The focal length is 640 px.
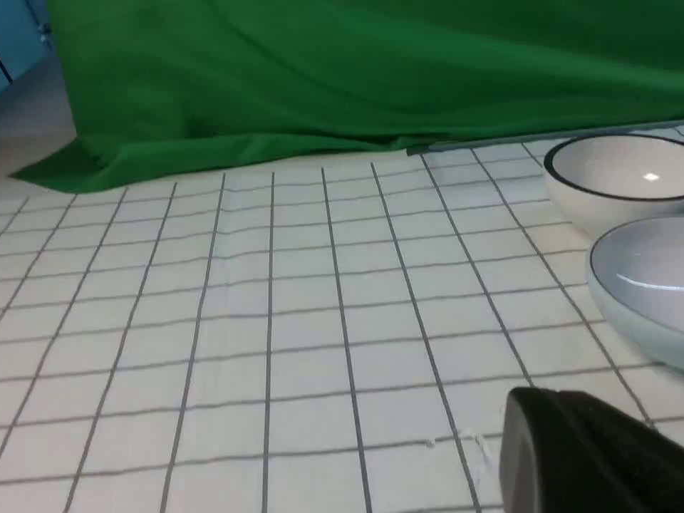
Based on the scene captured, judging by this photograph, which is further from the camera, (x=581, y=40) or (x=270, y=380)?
(x=581, y=40)

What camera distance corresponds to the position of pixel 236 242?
0.552 meters

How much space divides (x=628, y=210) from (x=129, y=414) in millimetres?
366

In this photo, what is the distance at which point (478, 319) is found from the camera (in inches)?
17.47

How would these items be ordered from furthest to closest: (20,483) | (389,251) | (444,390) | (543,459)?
(389,251) → (444,390) → (20,483) → (543,459)

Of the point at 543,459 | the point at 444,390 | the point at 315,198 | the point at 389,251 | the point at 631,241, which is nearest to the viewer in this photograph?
the point at 543,459

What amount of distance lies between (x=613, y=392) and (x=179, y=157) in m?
0.465

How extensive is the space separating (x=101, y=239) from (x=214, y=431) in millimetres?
284

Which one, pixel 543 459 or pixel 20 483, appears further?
pixel 20 483

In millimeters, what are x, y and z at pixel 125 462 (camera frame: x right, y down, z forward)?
(-124, 117, 361)

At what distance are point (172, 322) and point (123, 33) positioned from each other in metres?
0.313

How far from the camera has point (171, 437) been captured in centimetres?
38.3

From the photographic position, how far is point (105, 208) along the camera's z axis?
0.660 meters

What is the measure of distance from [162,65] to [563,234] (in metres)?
0.407

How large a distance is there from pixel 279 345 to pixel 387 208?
0.652ft

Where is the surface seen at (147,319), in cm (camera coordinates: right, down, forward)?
(-14.5, 4.7, 47.6)

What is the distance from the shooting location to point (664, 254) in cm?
44.3

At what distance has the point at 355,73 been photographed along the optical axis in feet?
2.122

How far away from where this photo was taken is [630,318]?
0.375 meters

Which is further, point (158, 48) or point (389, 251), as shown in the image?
point (158, 48)

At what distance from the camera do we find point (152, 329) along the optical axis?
466 millimetres

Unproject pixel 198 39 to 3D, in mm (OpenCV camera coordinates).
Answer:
(-139, -211, 623)

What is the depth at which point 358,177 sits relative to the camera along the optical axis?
64.0 cm
